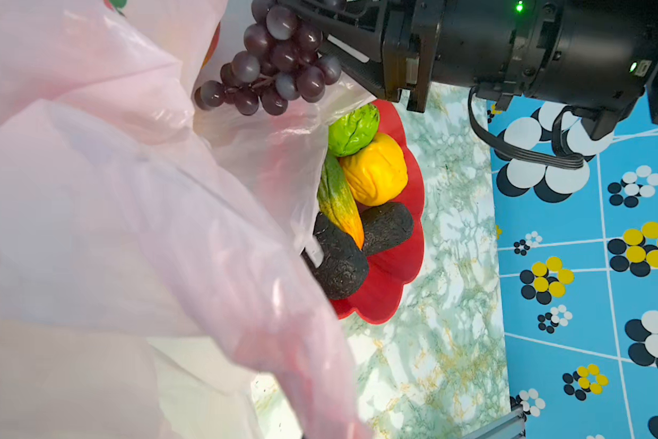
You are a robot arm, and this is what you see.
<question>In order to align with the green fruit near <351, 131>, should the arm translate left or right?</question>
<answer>Right</answer>
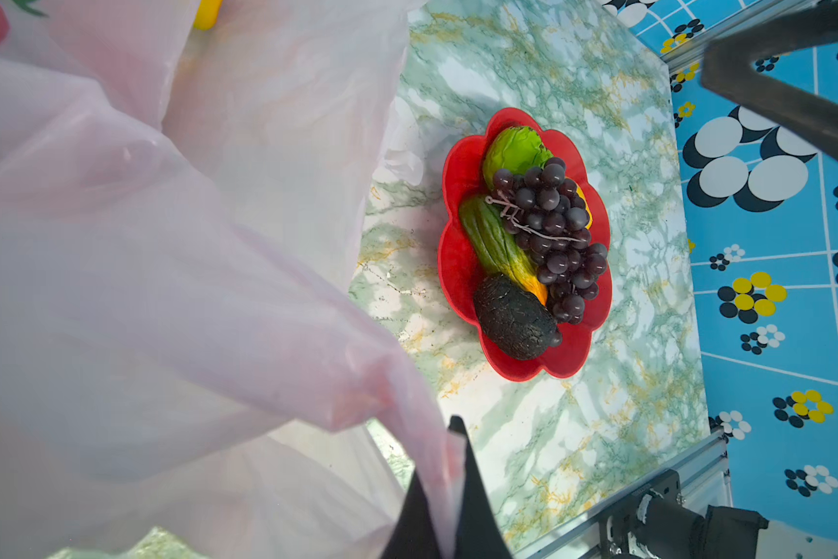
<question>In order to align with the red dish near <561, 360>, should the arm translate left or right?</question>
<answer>Right</answer>
